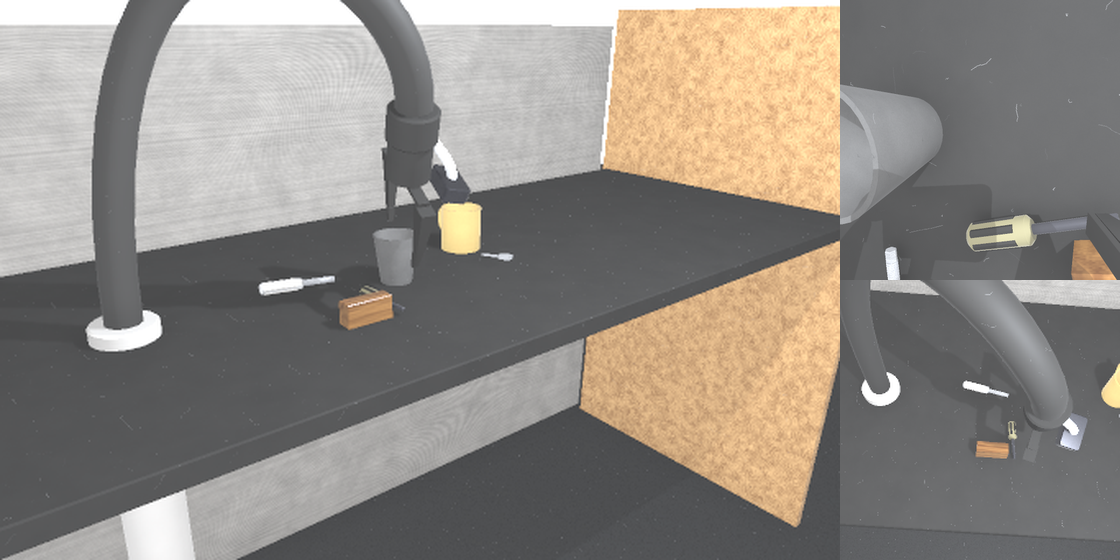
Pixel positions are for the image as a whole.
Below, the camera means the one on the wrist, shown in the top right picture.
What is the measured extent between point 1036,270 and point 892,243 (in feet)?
0.40

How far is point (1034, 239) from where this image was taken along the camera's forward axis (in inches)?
6.53

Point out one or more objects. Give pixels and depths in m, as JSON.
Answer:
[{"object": "screwdriver", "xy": [1015, 231], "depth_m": 0.164}, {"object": "cup", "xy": [841, 147], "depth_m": 0.172}]

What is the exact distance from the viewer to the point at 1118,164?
0.15m

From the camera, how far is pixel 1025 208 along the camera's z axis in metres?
0.18

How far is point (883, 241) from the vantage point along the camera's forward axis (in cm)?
23.2

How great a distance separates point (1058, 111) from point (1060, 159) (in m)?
0.03

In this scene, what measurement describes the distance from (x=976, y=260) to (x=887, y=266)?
0.07m

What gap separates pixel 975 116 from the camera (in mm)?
180

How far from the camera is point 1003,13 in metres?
0.16

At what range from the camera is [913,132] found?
0.15 metres

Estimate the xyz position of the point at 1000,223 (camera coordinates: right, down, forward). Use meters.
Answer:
(0.013, 0.053, 0.172)

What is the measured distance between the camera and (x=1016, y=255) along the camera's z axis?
18.8 cm

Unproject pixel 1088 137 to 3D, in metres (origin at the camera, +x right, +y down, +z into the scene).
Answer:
(0.062, -0.001, 0.157)
